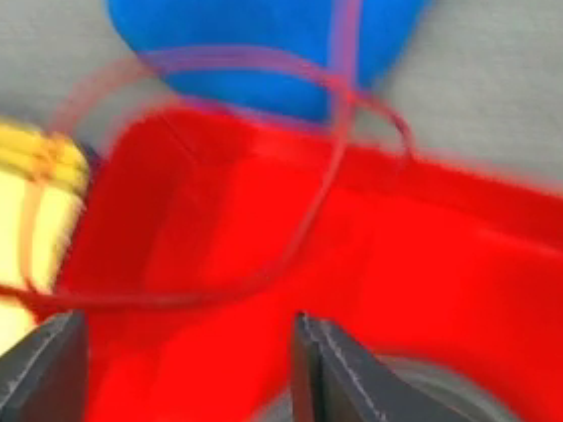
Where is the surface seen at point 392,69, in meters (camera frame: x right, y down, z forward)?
(0.040, -0.052, 0.298)

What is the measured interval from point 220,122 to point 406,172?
0.06 meters

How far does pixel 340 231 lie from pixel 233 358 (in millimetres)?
59

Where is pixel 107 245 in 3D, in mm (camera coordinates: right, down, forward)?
(-59, 12, 263)

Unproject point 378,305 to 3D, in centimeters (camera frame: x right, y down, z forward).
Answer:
(3.2, 3.2, 27.3)

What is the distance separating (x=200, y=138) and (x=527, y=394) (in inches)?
5.33

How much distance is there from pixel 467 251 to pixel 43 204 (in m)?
0.16

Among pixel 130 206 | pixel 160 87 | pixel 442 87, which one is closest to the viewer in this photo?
pixel 130 206

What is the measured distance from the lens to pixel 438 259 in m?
0.27

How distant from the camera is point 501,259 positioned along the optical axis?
10.54 inches

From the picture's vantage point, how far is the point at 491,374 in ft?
0.85

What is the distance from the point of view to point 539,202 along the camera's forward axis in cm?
22.7

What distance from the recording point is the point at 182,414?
10.90 inches

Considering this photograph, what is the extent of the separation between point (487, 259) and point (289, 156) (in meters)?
0.07

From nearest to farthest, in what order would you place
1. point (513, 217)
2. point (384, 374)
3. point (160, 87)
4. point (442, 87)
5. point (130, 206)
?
point (384, 374), point (513, 217), point (130, 206), point (442, 87), point (160, 87)

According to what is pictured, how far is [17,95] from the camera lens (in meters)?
0.34

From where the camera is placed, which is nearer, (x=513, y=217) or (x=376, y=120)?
(x=513, y=217)

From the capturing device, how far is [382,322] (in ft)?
0.89

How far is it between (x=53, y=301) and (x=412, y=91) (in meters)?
0.15

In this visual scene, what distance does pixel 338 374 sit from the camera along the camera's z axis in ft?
0.37

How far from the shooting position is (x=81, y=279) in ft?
0.83

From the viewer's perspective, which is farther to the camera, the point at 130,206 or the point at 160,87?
the point at 160,87
